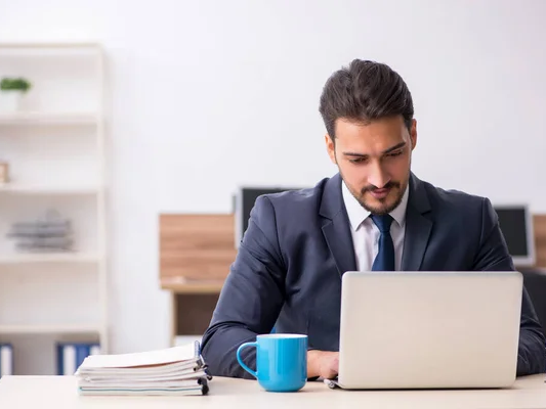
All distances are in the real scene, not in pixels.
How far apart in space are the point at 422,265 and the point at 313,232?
0.82ft

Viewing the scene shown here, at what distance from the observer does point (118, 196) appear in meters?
4.82

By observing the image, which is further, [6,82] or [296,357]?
[6,82]

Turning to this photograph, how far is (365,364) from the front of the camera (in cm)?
138

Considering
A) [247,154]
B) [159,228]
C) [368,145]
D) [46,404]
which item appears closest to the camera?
[46,404]

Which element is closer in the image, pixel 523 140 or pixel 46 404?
pixel 46 404

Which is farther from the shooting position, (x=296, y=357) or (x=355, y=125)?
(x=355, y=125)

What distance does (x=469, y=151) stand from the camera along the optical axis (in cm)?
491

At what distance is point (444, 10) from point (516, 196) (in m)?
1.14

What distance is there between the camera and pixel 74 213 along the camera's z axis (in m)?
4.82

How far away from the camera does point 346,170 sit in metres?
1.83

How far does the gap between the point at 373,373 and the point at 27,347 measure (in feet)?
12.4

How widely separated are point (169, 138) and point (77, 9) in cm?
89

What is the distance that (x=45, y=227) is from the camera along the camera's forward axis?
4669 millimetres

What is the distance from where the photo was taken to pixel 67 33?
4.81 meters

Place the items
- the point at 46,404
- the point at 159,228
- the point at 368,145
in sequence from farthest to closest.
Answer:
1. the point at 159,228
2. the point at 368,145
3. the point at 46,404

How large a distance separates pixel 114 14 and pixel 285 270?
323cm

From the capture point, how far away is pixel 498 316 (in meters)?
1.39

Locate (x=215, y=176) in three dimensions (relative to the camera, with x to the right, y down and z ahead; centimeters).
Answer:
(-32, -16, 482)

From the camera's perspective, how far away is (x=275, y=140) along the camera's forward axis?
485 cm

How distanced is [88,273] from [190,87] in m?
1.19

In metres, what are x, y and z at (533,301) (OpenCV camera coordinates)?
(0.92, 0.34, 3.05)

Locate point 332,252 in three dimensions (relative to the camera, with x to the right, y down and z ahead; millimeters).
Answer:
(131, 105, 1901)
